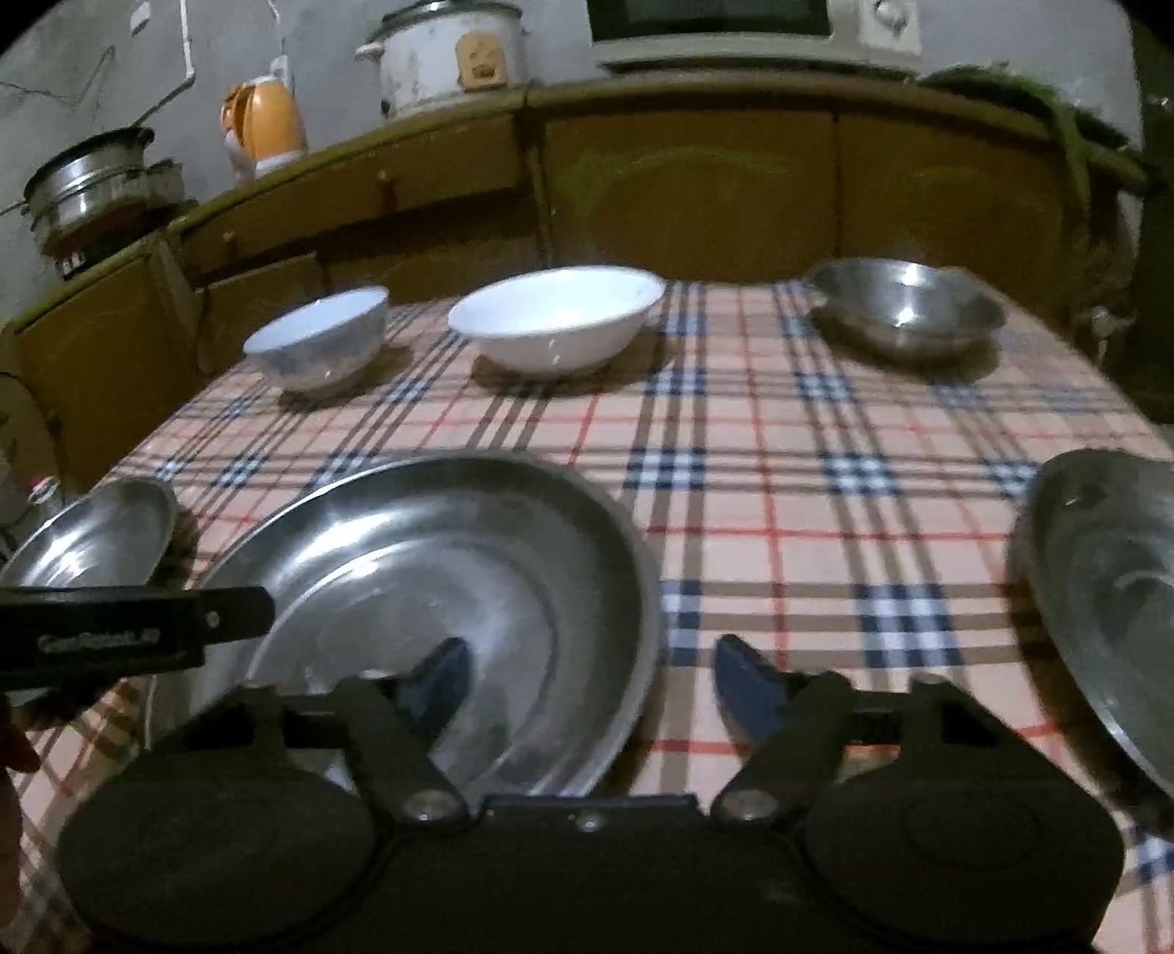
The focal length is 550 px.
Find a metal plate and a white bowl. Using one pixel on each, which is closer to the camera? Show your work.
Metal plate: at (507, 555), depth ≈ 23.1 cm
White bowl: at (560, 329), depth ≈ 31.2 cm
Compare the depths: 23.1 < 31.2
Closer to the camera: metal plate
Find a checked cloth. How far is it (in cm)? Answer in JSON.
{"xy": [821, 505], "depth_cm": 24.0}
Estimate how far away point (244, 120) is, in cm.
66.5
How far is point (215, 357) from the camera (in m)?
0.907
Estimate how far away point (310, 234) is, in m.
0.704
